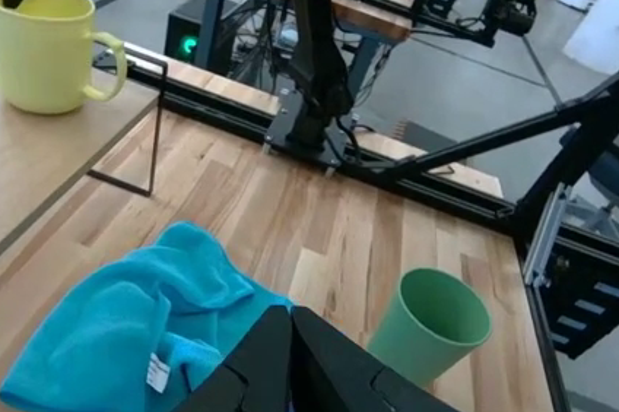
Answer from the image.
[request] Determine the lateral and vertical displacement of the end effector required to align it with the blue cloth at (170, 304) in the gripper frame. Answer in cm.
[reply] Go 8.4 cm left and 13.3 cm down.
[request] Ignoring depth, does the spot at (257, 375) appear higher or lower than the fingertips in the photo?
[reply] In the photo, the spot at (257, 375) appears lower than the fingertips.
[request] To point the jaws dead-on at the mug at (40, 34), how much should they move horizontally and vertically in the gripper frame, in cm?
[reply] It's 17.7 cm left and 8.7 cm up in the gripper's frame.
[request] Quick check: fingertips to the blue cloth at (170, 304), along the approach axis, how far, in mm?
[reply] Something like 276 mm.
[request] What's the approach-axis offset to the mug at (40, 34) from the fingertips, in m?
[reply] Still 0.304 m.
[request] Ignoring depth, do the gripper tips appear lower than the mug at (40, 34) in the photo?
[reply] Yes.
